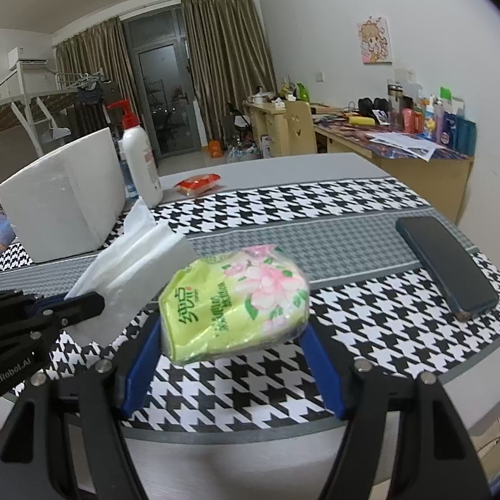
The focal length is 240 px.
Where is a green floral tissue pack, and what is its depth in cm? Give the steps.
Position in the image: (232, 303)
Edge pixels: (161, 319), (308, 286)
Span in the image = √((308 − 161)² + (319 − 286)²) = 151 px
Real span ≈ 7.1 cm
Distance from the camera = focal length × real span / span in the image = 240 × 7.1 / 151 = 11.3 cm
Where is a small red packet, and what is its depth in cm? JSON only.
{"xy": [197, 184], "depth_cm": 40.2}
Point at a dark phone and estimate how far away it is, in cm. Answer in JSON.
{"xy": [431, 235], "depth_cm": 22.1}
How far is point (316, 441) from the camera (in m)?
0.111
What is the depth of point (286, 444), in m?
0.114
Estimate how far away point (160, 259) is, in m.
0.183
